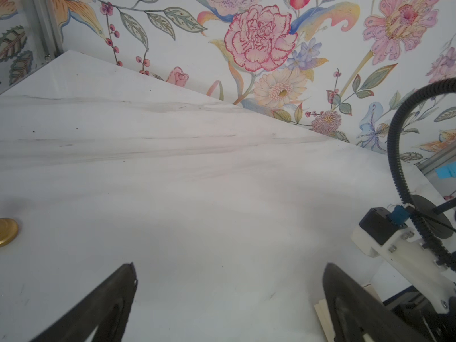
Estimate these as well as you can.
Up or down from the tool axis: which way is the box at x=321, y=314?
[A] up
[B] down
[B]
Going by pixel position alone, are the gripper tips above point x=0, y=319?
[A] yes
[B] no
[A]
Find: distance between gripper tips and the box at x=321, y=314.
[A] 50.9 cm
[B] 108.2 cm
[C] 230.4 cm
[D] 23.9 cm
[D]
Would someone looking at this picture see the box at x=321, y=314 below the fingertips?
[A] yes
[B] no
[A]
